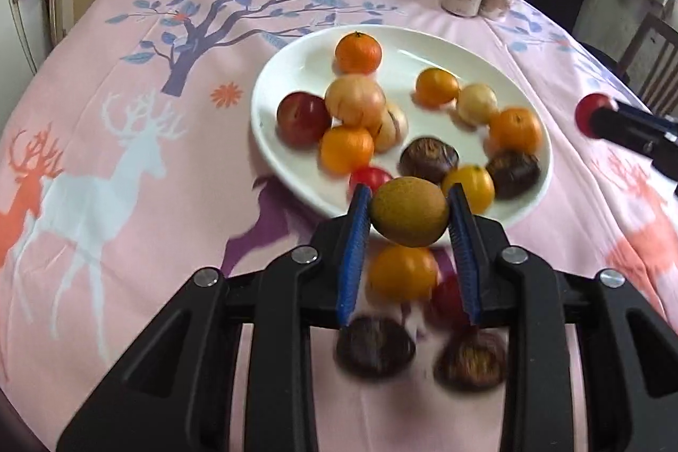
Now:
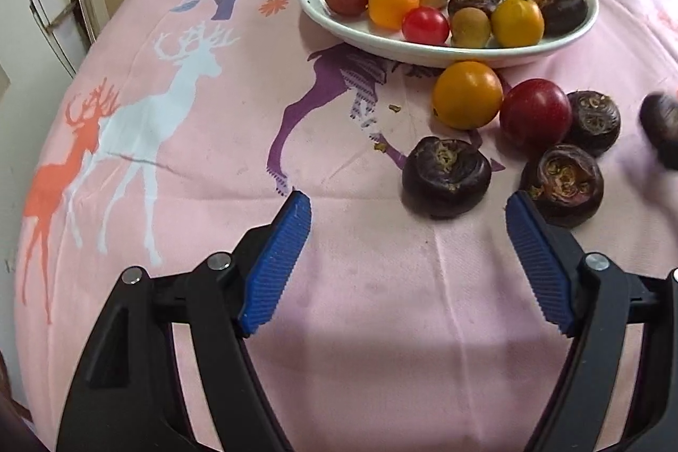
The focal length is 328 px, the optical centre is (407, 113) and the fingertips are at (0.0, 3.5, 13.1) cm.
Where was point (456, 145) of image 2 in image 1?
[386, 326]
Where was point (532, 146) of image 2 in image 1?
[455, 329]
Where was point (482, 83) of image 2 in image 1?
[420, 267]
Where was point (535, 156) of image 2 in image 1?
[457, 337]
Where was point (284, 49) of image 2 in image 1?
[229, 162]
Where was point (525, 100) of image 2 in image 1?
[456, 291]
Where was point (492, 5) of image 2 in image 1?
[446, 164]
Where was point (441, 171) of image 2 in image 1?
[370, 349]
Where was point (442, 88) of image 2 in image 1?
[381, 267]
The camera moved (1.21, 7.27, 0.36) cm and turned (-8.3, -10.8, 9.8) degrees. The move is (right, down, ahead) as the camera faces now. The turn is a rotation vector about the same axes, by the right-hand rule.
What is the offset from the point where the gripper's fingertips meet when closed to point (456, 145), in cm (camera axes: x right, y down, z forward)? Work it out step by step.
In image 1: (386, 326)
Lens distortion: too large to triangulate
Estimated depth ≈ 15.5 cm
Right of the camera = (x − centre x) × depth ÷ focal length = (456 − 407) × 15.5 ÷ 328 = 2.3 cm
Down from the camera = (y − centre y) × depth ÷ focal length = (145 − 113) × 15.5 ÷ 328 = 1.5 cm
From the fingertips = (right, down, depth) − fingertips = (2.3, 1.5, 15.5) − (0.0, 3.5, 13.1) = (2.3, -2.0, 2.4) cm
Between the fingers? no
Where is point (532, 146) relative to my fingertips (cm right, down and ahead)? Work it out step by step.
In image 1: (455, 329)
Lens distortion: too large to triangulate
Estimated depth ≈ 15.6 cm
Right of the camera ≈ 6.3 cm
Down from the camera ≈ 1.7 cm
From the fingertips = (right, down, depth) − fingertips = (6.3, 1.7, 15.6) − (0.0, 3.5, 13.1) = (6.3, -1.8, 2.5) cm
Between the fingers? no
